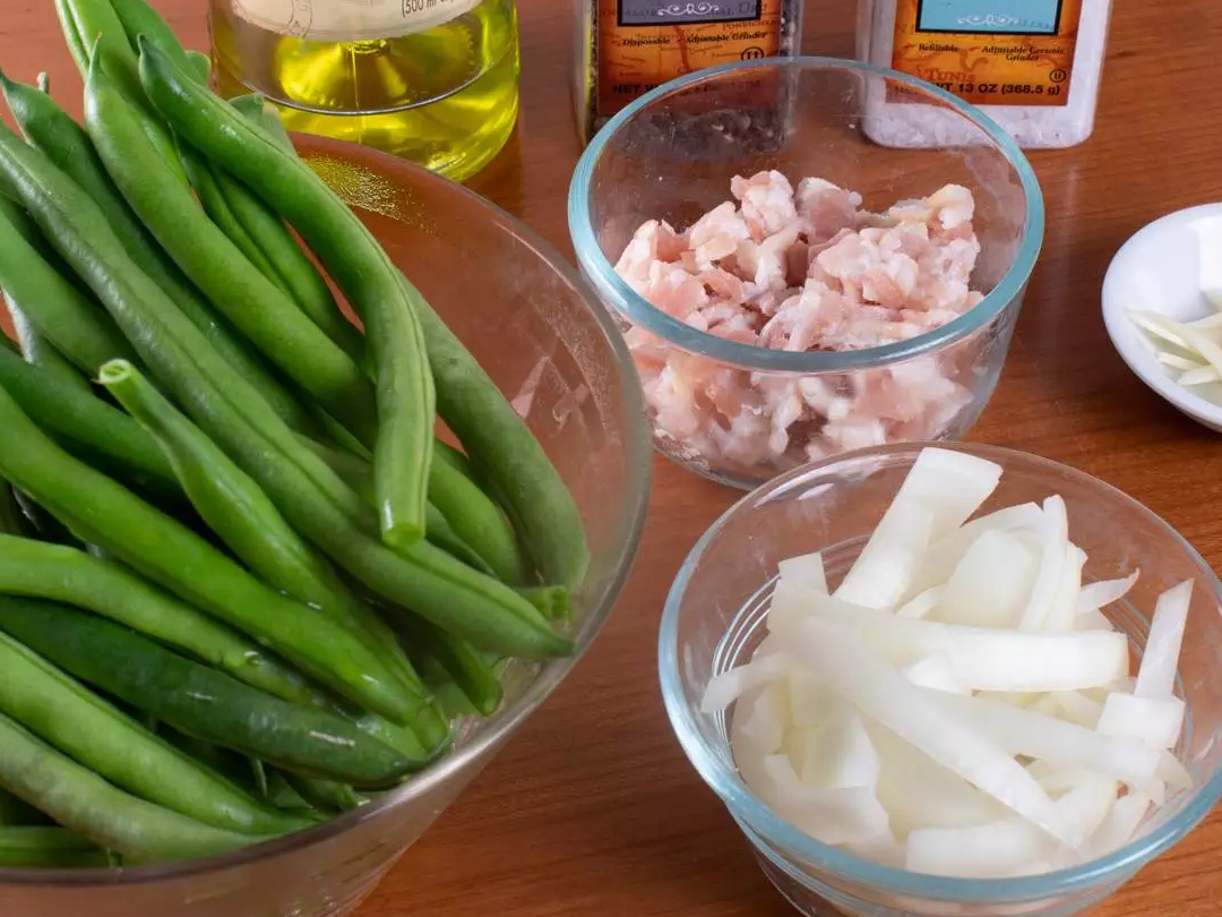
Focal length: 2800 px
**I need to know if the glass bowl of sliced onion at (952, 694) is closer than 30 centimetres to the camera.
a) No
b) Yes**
a

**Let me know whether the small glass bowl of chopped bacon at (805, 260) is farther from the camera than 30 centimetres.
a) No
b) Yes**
b

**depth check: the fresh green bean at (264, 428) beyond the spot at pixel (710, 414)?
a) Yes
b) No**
b

